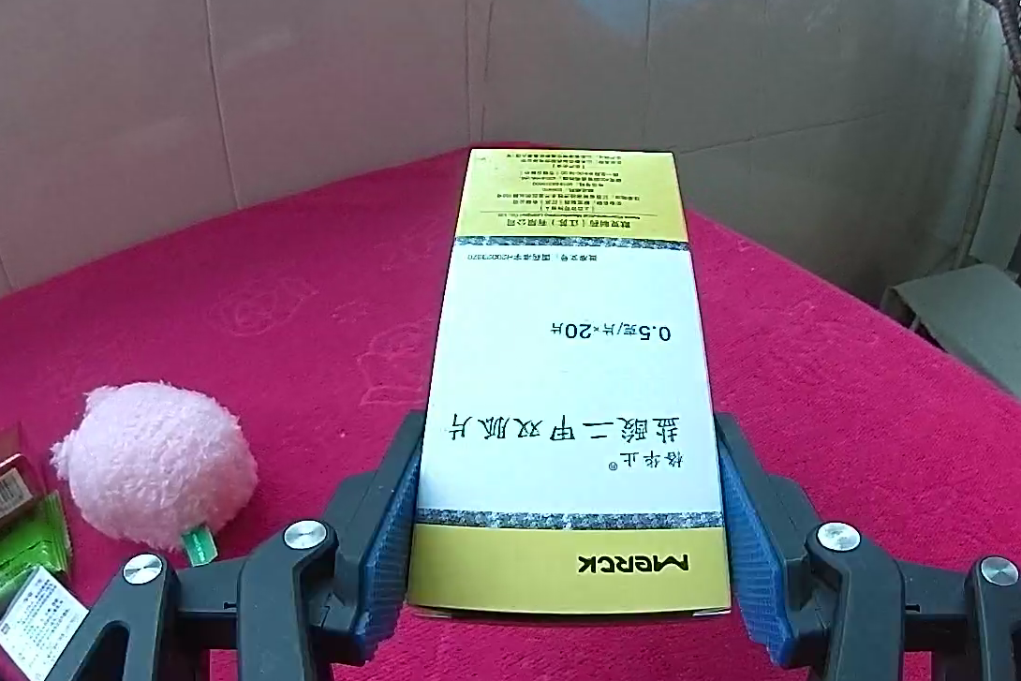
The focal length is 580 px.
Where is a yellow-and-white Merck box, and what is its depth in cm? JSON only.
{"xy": [571, 399], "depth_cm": 10.9}
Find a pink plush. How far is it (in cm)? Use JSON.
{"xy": [155, 460], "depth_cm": 13.7}
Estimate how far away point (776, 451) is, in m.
0.200
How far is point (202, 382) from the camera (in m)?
0.223
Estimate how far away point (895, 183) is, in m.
1.100
